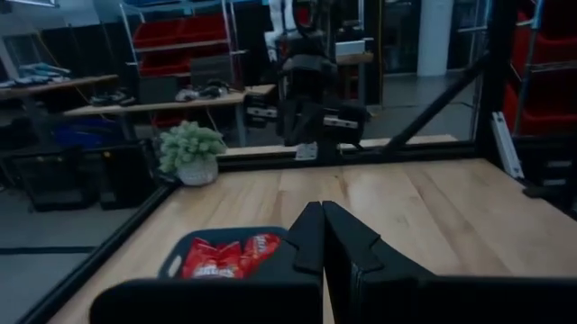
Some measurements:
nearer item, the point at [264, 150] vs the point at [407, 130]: point at [407, 130]
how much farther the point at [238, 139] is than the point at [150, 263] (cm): 244.2
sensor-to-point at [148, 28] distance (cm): 320.0
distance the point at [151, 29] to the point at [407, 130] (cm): 341.2
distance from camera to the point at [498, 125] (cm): 62.4
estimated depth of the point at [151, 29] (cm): 320.3
